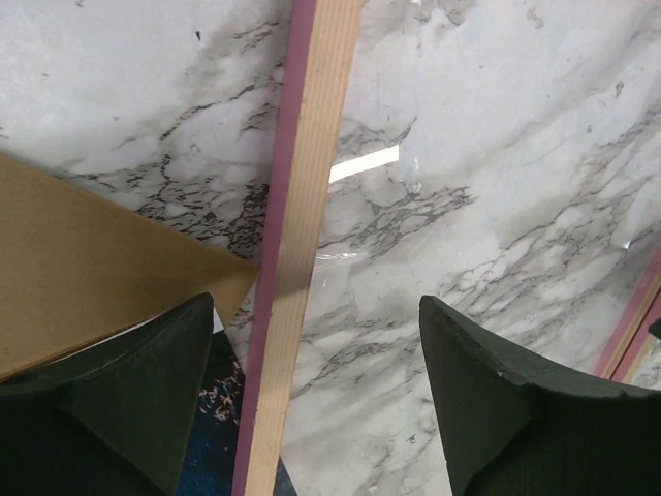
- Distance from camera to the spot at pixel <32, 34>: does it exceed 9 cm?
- Yes.
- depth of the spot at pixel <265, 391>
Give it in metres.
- 0.174 m.
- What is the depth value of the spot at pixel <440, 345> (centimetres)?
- 11.8 cm.
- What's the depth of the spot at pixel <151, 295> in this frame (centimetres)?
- 14.9 cm.
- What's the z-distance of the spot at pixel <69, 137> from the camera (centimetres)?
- 12.2 cm.
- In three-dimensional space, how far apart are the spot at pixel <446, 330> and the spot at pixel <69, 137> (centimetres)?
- 12.6 cm.
